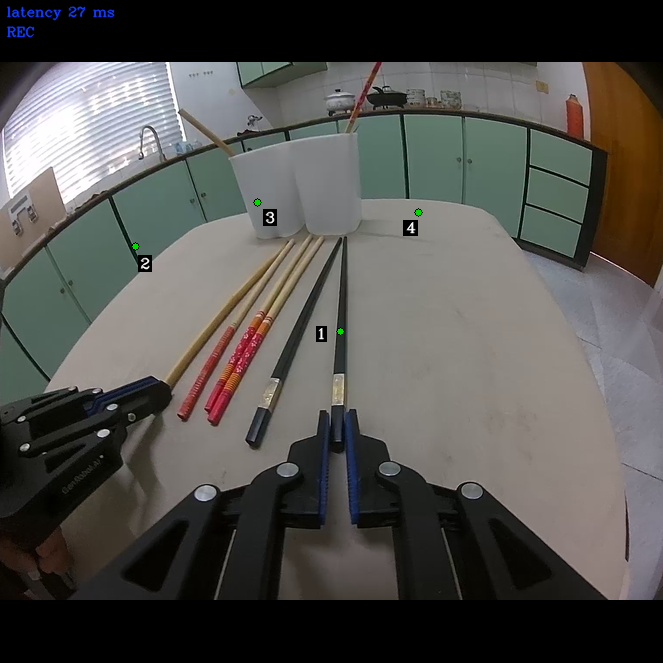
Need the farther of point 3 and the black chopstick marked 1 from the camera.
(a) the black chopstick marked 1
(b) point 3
b

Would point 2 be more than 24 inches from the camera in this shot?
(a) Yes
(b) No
a

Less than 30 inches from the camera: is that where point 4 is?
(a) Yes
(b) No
a

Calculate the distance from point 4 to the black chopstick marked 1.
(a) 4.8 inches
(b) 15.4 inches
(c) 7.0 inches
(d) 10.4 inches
d

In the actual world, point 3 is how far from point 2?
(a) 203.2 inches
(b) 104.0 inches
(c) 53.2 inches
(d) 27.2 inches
c

